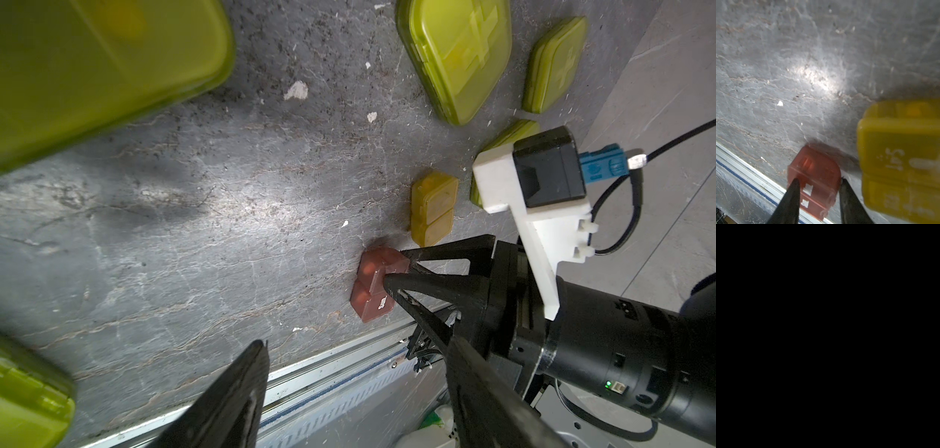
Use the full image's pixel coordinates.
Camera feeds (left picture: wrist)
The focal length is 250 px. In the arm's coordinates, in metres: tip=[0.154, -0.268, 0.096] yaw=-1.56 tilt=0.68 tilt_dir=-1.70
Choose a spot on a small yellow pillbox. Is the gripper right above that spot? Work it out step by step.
Small yellow pillbox: at (432, 210)
Going straight down, the gripper lands at: (270, 244)
Offset right in the picture ≈ 0.123 m
Offset up in the picture ≈ -0.012 m, ignoring height (the point only appears above the landing spot because of the viewpoint)
Picture right, in the arm's axes = (cos(yaw), sin(yaw)) = (cos(-1.56), sin(-1.56)) = (0.011, -1.000)
Picture up, in the arm's axes = (-sin(yaw), cos(yaw)) = (1.000, 0.011)
Move = offset right × picture right + offset up × picture up = 0.123 × (0.011, -1.000) + (-0.012) × (1.000, 0.011) = (-0.011, -0.123) m
New position = tip + move = (0.154, -0.268) + (-0.011, -0.123) = (0.143, -0.391) m
Length of the move = √((-0.011)² + (-0.123)²) = 0.123 m
Lined up (within 0.02 m)? 0.123 ≥ 0.02, so no
